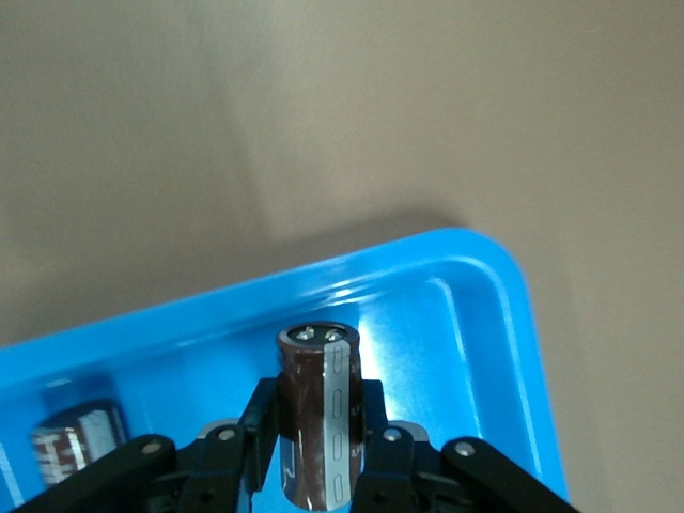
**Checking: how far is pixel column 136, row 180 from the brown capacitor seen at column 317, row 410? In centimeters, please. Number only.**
12.6

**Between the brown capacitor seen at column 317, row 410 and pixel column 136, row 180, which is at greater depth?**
pixel column 136, row 180

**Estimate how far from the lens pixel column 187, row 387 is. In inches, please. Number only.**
7.5

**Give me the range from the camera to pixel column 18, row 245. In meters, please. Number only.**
0.175

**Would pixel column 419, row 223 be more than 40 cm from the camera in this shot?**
no

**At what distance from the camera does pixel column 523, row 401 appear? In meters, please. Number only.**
0.186

